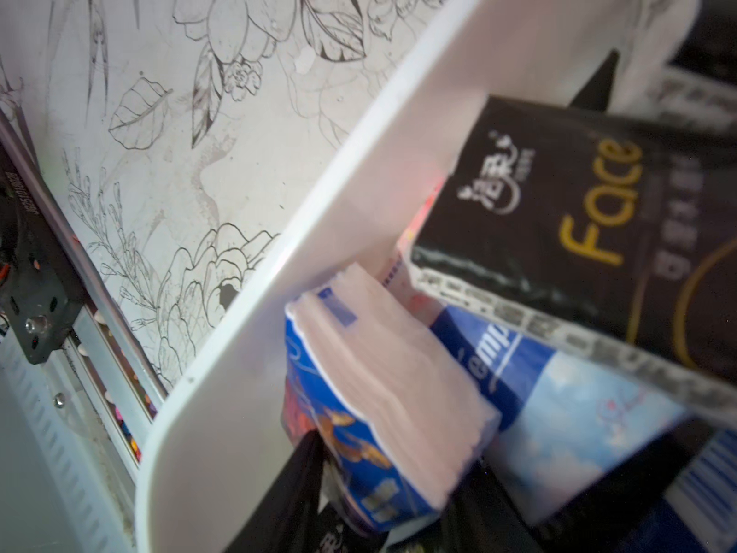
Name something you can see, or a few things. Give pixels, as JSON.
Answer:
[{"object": "black Face packet", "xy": [640, 231]}, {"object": "blue packet", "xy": [368, 432]}]

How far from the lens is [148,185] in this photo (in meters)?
0.191

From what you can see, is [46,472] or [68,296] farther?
[46,472]

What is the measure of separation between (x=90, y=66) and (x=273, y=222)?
183 mm

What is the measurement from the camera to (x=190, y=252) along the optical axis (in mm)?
178

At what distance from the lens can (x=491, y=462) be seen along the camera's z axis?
79 millimetres

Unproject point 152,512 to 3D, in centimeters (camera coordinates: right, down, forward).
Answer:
(-6.0, 6.2, 9.1)

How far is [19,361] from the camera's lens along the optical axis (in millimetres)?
249

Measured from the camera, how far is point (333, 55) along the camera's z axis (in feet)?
0.452

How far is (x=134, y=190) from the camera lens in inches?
7.73

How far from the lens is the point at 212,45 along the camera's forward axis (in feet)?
0.548

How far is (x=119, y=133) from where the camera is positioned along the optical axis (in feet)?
0.658

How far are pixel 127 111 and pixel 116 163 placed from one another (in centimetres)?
3.1

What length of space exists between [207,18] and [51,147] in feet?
0.531

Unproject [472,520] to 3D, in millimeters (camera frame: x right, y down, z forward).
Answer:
(22, 47, 64)

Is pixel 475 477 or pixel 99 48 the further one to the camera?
pixel 99 48

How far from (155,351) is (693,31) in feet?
0.809

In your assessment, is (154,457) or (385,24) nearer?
(154,457)
